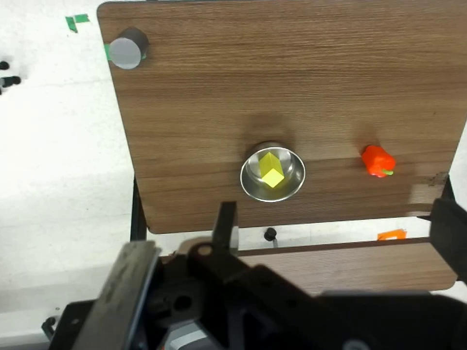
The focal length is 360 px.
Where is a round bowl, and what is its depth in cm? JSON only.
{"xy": [272, 197], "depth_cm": 71.0}
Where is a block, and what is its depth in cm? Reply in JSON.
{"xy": [272, 170], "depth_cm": 64.9}
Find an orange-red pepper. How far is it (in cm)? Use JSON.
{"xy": [377, 160], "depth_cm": 64.8}
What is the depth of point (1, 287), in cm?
183.4
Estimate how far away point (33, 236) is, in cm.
167.1
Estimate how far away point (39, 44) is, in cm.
122.4
